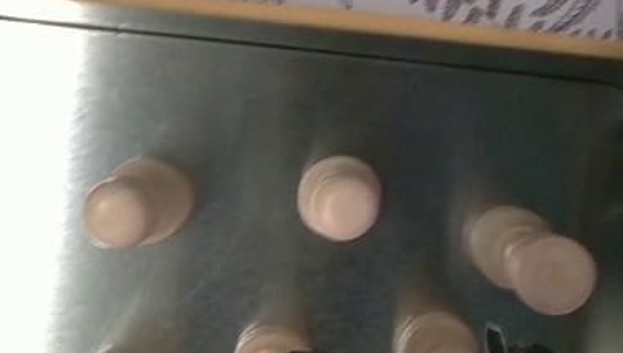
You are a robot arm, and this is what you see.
Euclidean point x=549, y=131–the shallow metal tin at x=367, y=29: 70 mm
point x=131, y=234 to point x=232, y=267 straight line: 32 mm
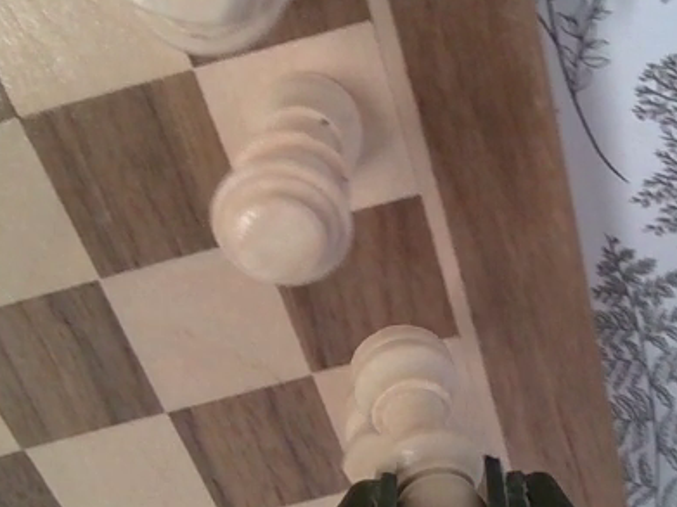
Euclidean point x=219, y=121–the board at x=466, y=92: 41 mm
point x=146, y=274 to point x=45, y=393 straight line: 33 mm
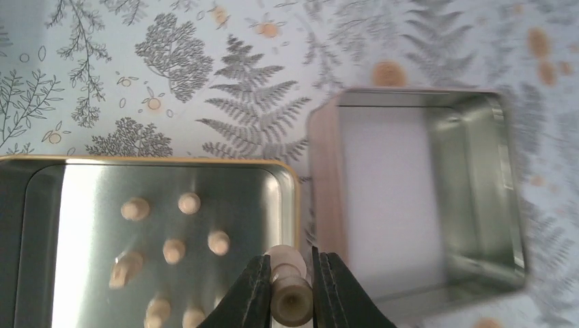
Euclidean the empty square silver tin at x=509, y=205–point x=33, y=113: 404 mm
point x=135, y=189 to point x=20, y=299 straight line: 98 mm
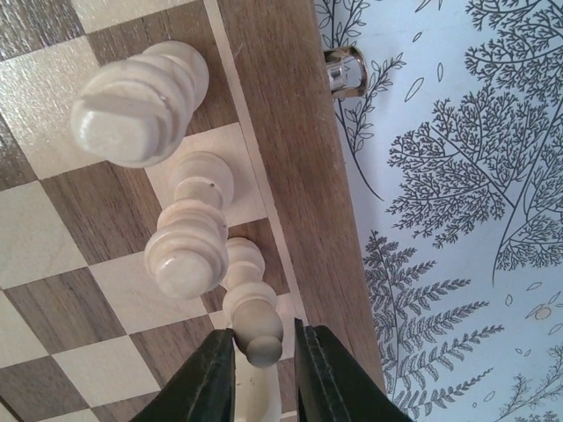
Euclidean the small metal clasp at x=347, y=70–point x=102, y=399: 148 mm
point x=507, y=288 to point x=195, y=181 straight line: 152 mm
